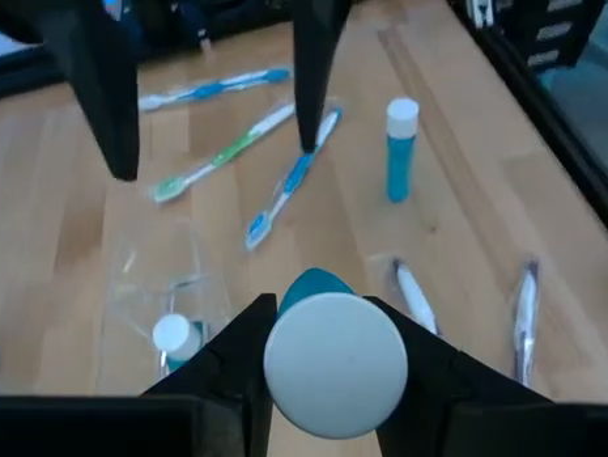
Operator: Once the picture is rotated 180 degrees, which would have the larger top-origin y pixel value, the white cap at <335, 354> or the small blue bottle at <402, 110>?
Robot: the small blue bottle
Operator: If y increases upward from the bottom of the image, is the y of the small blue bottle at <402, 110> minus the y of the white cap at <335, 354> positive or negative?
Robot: positive
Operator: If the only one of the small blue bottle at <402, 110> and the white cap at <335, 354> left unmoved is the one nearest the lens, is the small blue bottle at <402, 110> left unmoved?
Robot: no
